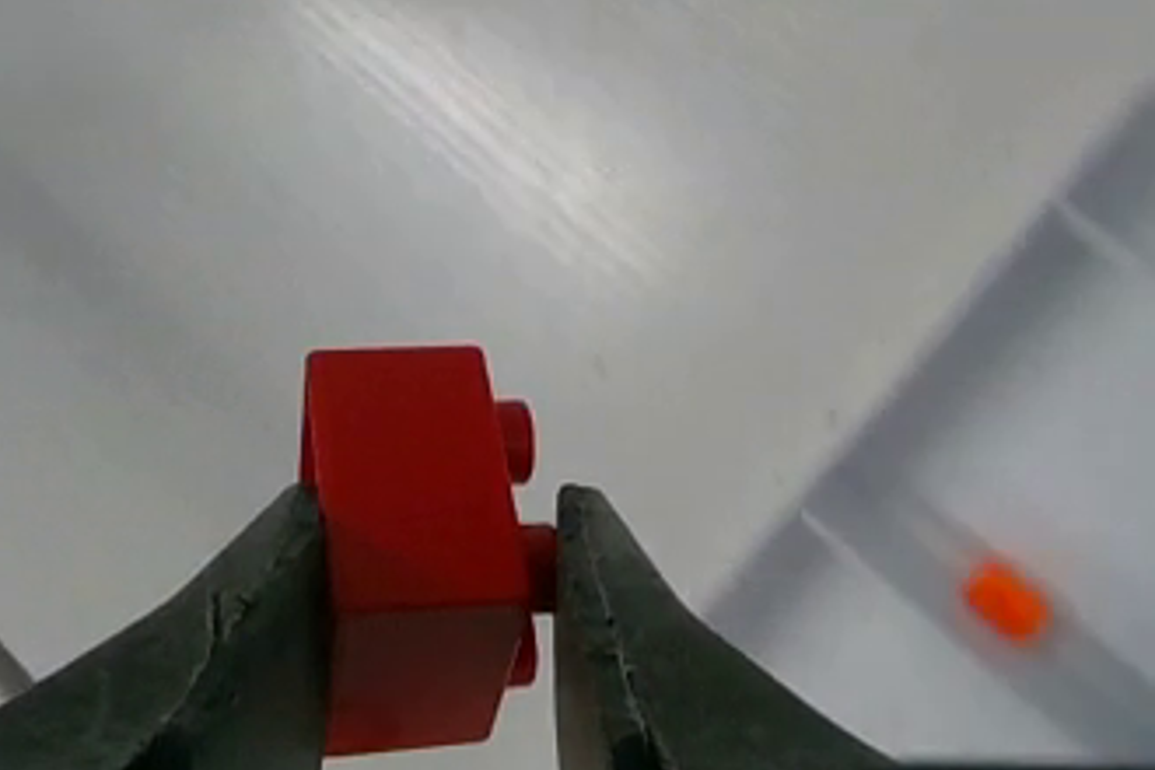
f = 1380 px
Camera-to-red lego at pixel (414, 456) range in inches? 5.2
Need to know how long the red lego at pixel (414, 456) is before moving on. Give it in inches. 1.6
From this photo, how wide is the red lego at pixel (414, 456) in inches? 0.8
